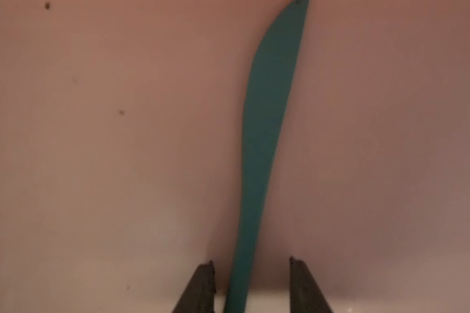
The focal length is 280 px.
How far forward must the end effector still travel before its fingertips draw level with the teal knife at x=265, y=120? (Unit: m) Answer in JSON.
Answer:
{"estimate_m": 0.016}
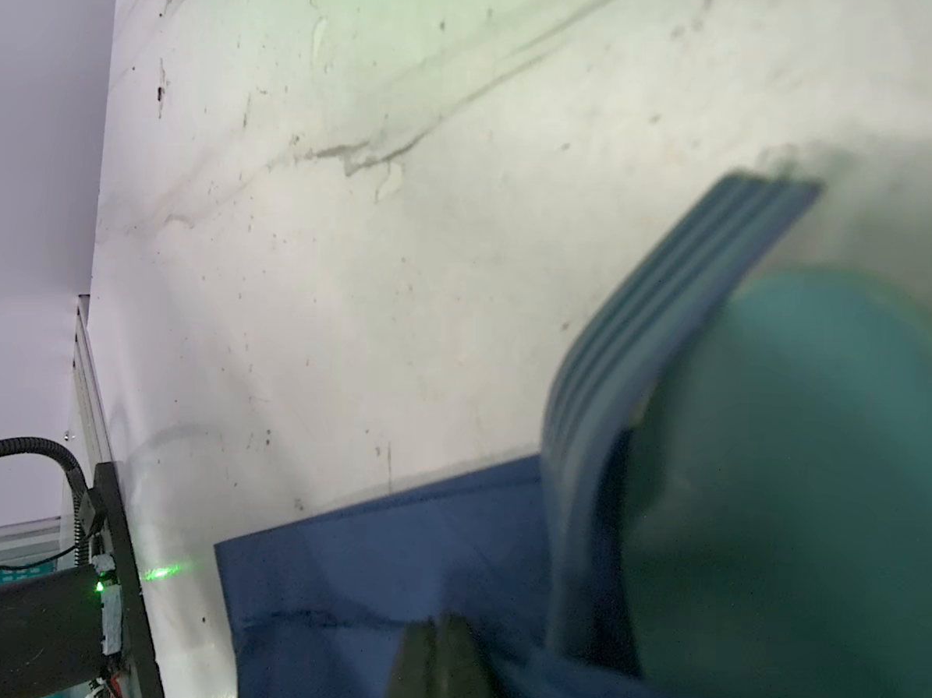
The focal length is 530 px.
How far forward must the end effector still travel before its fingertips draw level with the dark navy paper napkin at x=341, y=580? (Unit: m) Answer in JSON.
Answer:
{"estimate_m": 0.028}
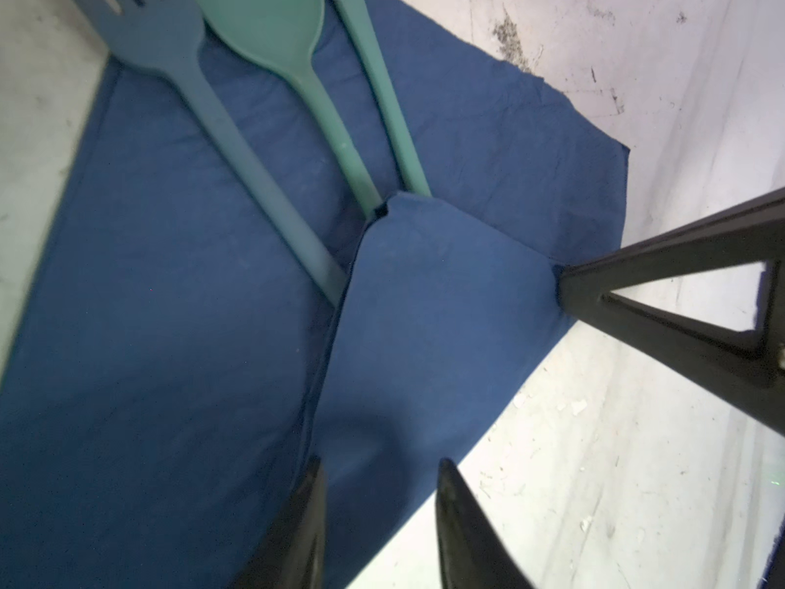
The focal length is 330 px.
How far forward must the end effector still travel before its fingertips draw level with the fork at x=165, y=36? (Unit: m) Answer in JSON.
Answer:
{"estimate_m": 0.035}
